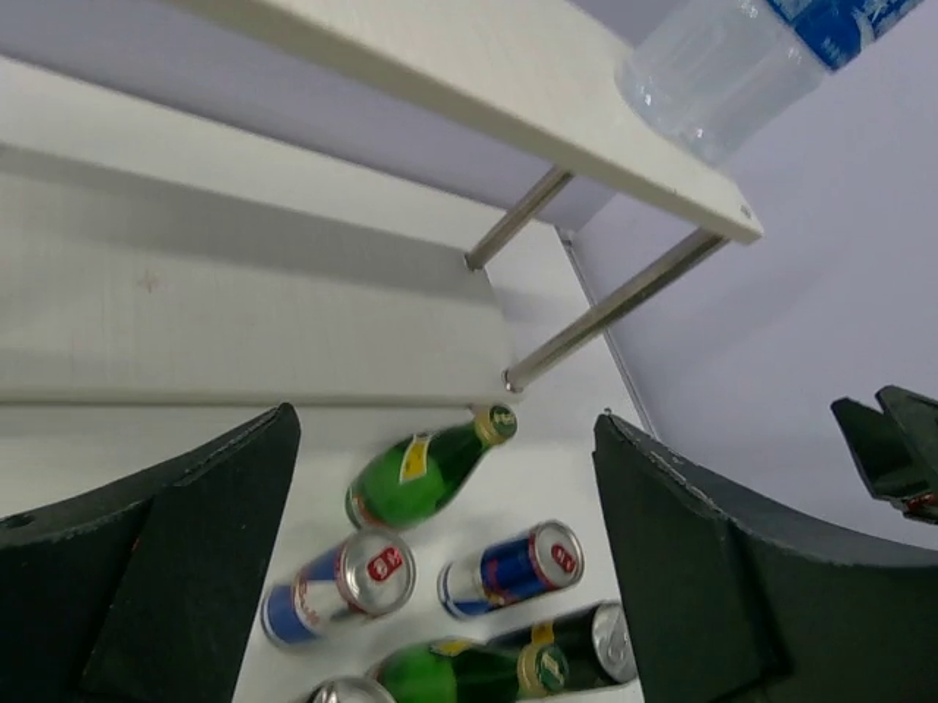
Can you see if the black can @ column 591, row 636 is left of the fingertips? True or false?
Answer:
false
Left of the end effector or right of it, where's the silver can @ column 362, row 579?
Answer:
left
37 mm forward along the gripper axis — would that still leave it short of the black can @ column 591, row 636? True or false?
Answer:
false
